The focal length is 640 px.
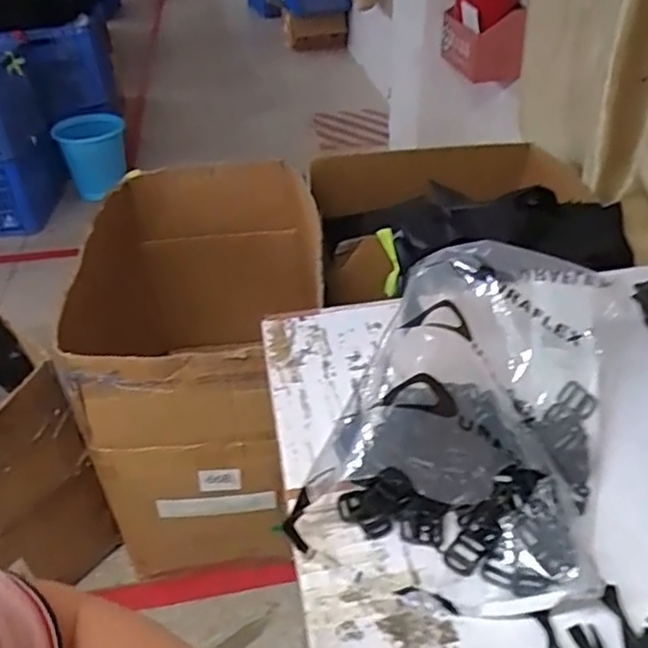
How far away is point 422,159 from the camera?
1.542 meters

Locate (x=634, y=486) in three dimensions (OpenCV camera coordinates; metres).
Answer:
(0.278, 0.145, 0.568)

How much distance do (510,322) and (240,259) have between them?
3.887ft

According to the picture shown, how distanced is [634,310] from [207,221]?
1097mm

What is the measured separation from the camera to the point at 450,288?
0.618 m

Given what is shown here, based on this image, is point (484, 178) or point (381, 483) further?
point (484, 178)

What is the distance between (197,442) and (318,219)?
72.7 cm

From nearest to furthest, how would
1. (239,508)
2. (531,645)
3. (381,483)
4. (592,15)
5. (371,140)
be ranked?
1. (531,645)
2. (381,483)
3. (239,508)
4. (592,15)
5. (371,140)

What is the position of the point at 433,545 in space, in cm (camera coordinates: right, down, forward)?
(9.1, 18.4, 53.6)

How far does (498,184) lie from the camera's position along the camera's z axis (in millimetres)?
1602

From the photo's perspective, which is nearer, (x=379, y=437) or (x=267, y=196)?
(x=379, y=437)

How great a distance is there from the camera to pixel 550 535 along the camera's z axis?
52.8cm

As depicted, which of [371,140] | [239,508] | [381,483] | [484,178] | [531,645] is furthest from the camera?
[371,140]

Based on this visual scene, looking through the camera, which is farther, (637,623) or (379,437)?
(379,437)

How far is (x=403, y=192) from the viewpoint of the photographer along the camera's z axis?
1.588 m

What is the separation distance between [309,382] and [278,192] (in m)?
0.934

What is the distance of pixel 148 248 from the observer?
1.618 metres

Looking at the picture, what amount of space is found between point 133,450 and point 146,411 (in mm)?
95

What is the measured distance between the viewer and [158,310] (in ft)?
5.895

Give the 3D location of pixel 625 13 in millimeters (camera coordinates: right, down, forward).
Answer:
(577, -594, 1176)

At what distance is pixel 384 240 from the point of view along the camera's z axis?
116.7 centimetres

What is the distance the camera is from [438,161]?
1550 mm

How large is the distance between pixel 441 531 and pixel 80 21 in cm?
232.0
